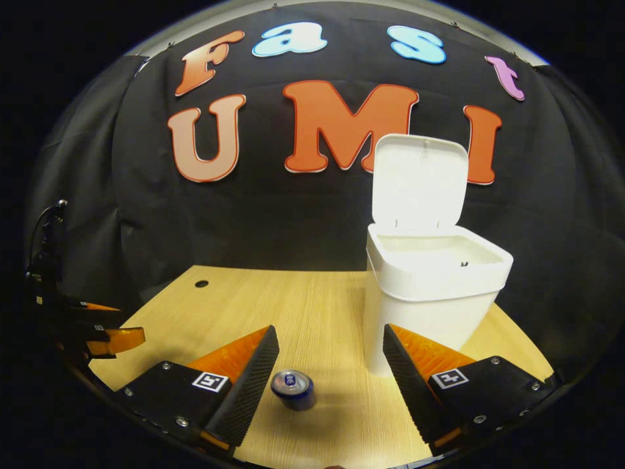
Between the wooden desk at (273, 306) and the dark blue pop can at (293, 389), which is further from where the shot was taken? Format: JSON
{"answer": "wooden desk"}
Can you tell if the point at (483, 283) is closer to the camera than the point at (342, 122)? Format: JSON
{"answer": true}
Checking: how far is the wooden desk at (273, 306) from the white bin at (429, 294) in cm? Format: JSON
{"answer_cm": 44.6}
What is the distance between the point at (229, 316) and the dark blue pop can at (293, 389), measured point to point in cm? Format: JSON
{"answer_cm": 35.4}
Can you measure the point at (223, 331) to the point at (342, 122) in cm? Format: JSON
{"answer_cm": 69.2}
